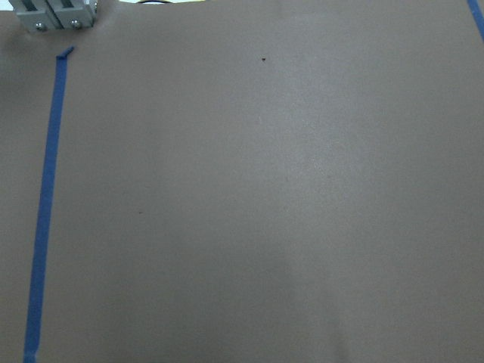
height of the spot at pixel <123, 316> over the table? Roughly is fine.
It's 0.00 m up.

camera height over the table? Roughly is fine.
It's 0.26 m up.

